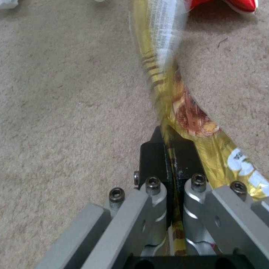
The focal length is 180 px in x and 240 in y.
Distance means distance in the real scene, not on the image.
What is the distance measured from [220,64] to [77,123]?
146mm

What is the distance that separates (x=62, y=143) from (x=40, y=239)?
59 mm

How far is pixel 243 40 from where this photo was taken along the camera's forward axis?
0.607ft

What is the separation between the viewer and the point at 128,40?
217mm

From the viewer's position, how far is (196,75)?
0.177m

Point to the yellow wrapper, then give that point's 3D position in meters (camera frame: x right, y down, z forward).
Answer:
[188, 116], at (0.046, -0.012, 0.149)

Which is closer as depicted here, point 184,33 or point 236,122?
point 236,122

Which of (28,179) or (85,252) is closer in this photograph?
(85,252)

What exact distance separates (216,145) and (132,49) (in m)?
0.126

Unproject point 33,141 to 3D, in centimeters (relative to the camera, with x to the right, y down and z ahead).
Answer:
(-8.9, 0.5, 16.8)

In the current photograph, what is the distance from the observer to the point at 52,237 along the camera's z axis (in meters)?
0.127

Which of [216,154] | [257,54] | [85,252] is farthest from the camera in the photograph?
[257,54]

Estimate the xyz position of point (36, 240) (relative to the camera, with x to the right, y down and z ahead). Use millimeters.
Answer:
(-65, 54, 127)

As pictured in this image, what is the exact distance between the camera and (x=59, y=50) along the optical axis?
0.228 meters

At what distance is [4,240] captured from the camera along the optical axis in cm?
13.0

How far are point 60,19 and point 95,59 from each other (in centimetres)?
9.7

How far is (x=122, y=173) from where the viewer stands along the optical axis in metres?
0.141

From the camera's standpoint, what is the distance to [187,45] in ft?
0.647
